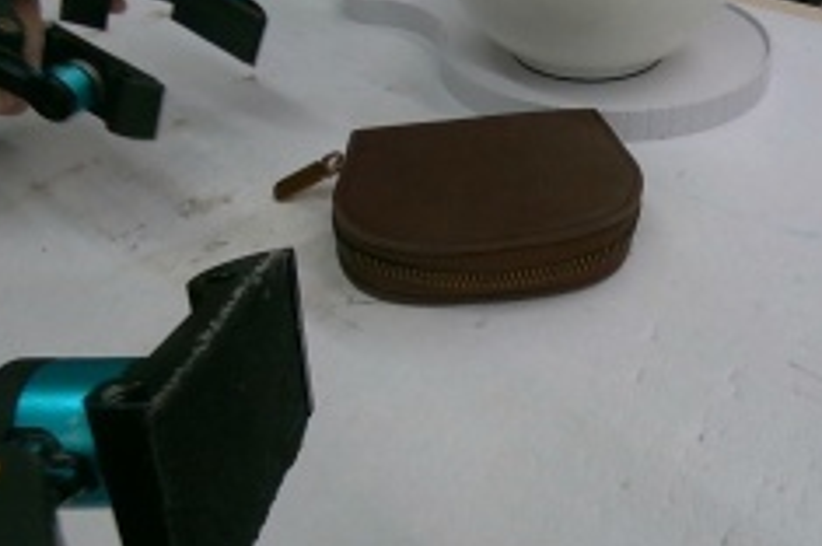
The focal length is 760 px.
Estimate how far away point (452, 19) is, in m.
0.40
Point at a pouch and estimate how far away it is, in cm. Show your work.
Position in the image: (484, 204)
Edge pixels: (333, 224), (639, 193)
Size in the image = √((639 − 333)² + (224 − 193)²) = 308 px
Actual size ≈ 10.1 cm
Depth = focal length × actual size ÷ size in the image = 760 × 10.1 ÷ 308 = 24.9 cm
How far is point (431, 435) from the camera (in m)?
0.21
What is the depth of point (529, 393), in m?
0.23
